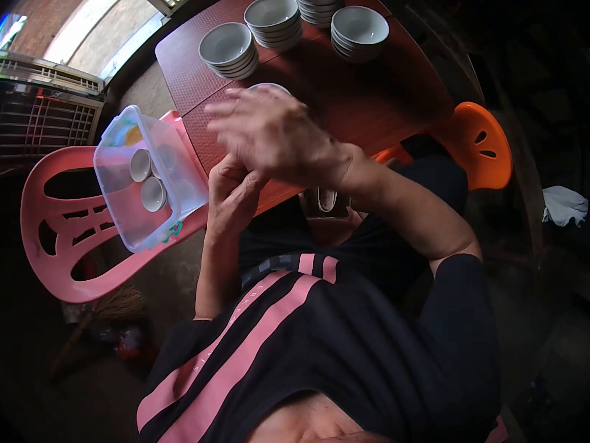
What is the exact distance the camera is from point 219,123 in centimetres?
21.1

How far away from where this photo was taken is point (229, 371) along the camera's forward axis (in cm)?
18.7

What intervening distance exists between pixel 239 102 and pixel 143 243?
1.366ft

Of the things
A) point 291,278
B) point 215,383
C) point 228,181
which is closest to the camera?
point 215,383

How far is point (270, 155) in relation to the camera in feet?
0.629

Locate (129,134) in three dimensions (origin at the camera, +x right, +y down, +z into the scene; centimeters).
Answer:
(-45.0, -23.6, 46.0)

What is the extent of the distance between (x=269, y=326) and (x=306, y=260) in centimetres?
19.6

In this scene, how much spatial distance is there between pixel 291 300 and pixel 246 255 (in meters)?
0.258

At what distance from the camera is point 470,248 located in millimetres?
225

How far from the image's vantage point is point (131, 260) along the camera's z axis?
489 millimetres

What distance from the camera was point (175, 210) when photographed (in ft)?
1.368

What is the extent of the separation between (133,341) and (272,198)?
133.4cm

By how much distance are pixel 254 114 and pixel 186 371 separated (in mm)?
275

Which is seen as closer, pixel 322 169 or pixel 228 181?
pixel 322 169

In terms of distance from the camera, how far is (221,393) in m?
0.162

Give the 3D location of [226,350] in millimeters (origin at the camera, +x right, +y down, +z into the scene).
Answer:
(-74, 142, 211)

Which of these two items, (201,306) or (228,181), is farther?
(201,306)

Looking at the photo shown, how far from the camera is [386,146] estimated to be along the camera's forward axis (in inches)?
16.09

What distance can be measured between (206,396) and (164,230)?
0.368 metres

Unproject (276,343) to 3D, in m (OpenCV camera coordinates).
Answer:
(-0.019, 0.129, 0.214)

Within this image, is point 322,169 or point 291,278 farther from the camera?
point 291,278

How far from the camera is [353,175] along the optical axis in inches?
8.23

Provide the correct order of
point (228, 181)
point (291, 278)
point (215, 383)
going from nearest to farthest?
1. point (215, 383)
2. point (228, 181)
3. point (291, 278)
